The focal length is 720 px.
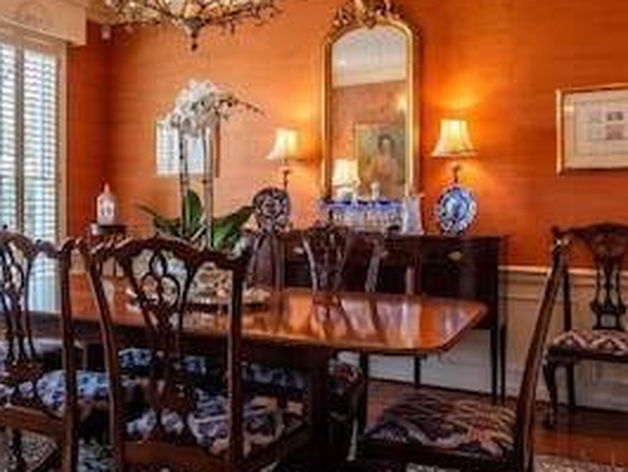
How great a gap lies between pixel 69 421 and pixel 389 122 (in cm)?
311

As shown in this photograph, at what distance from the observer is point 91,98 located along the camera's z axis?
5441 mm

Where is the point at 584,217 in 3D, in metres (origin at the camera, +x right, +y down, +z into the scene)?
(1.46, -0.12, 4.44)

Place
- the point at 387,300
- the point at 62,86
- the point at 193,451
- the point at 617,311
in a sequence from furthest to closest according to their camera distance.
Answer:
1. the point at 62,86
2. the point at 617,311
3. the point at 387,300
4. the point at 193,451

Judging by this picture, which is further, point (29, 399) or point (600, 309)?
point (600, 309)

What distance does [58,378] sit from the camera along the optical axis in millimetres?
2520

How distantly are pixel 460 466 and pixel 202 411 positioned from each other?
2.48 ft

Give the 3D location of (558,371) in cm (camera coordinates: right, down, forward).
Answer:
(135, 77, 456)

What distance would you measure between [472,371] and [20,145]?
3.25 meters

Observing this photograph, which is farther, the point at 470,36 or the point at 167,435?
the point at 470,36

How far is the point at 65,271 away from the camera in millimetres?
2140

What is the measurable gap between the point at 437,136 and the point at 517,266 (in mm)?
910

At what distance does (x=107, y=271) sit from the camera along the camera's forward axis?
14.2 ft

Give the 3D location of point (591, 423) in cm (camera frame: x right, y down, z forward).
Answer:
(137, 95, 410)

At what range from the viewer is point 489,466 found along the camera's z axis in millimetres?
2205

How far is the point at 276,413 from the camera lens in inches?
89.0

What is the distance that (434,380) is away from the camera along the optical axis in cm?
472

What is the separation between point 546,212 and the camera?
4.51 metres

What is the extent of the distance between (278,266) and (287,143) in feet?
5.68

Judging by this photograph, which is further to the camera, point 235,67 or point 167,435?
point 235,67

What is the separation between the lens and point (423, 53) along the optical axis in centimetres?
468

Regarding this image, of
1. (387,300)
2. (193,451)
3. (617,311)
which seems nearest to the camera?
(193,451)

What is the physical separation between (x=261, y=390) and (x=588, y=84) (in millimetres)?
2672
